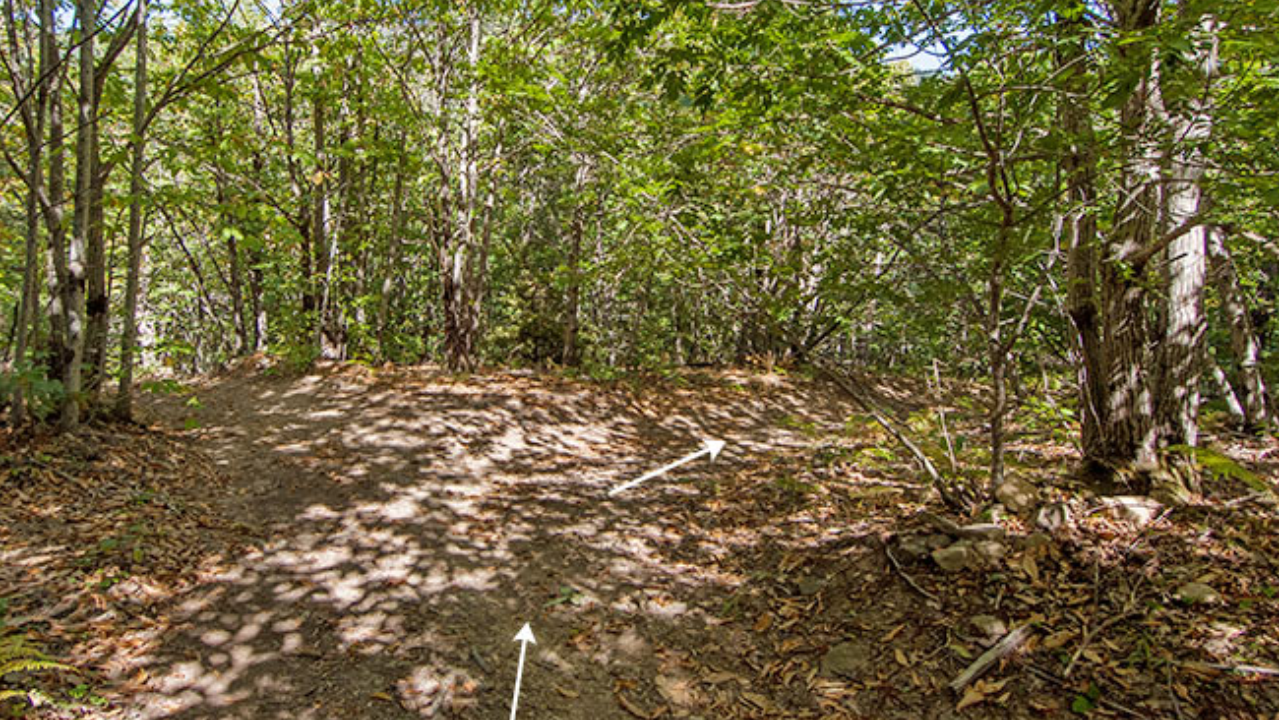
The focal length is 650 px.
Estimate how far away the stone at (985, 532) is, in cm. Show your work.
Edge pixels: (958, 531), (1006, 531)
Physical span ~ 28.9 cm
Apparent span = 1006 - 958 = 48 px
Depth = focal length * physical span / apparent span = 650 * 28.9 / 48 = 391.4 cm
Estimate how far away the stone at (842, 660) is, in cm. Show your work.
Edge pixels: (821, 658), (869, 658)
Physical span ~ 25.8 cm
Apparent span = 869 - 821 = 48 px
Depth = focal length * physical span / apparent span = 650 * 25.8 / 48 = 349.4 cm
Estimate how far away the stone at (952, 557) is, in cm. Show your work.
Edge pixels: (934, 564), (973, 552)
Physical span ~ 23.9 cm
Apparent span = sqrt((973 - 934)**2 + (564 - 552)**2) = 41 px
Depth = focal length * physical span / apparent span = 650 * 23.9 / 41 = 378.9 cm
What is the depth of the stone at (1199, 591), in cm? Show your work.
Edge pixels: (1173, 595), (1220, 596)
Physical span ~ 23.1 cm
Apparent span = sqrt((1220 - 1173)**2 + (596 - 595)**2) = 47 px
Depth = focal length * physical span / apparent span = 650 * 23.1 / 47 = 319.5 cm
